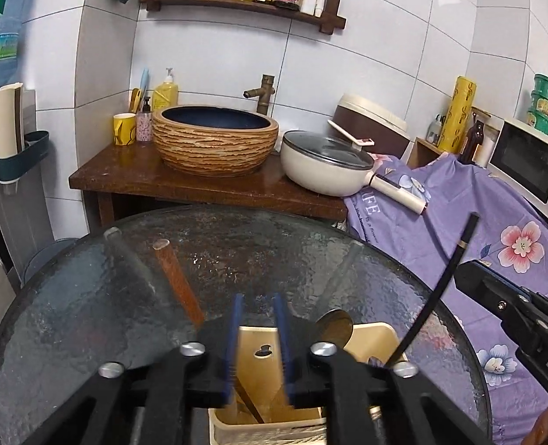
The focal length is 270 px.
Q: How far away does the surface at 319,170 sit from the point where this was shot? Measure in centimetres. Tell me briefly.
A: Estimated at 68.0 centimeters.
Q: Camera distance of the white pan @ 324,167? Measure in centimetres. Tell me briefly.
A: Close to 67.2 centimeters.
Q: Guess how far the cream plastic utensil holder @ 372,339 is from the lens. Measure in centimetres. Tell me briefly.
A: 19.5 centimeters from the camera.
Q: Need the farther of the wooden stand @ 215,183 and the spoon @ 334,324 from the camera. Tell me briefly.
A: Farther: the wooden stand
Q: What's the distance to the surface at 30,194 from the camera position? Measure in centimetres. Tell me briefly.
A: The camera is 56.3 centimeters from the surface at 30,194.
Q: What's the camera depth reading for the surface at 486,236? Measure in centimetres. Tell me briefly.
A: I'd estimate 65.2 centimeters.
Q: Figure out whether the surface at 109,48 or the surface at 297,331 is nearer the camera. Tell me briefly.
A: Looks like the surface at 297,331.
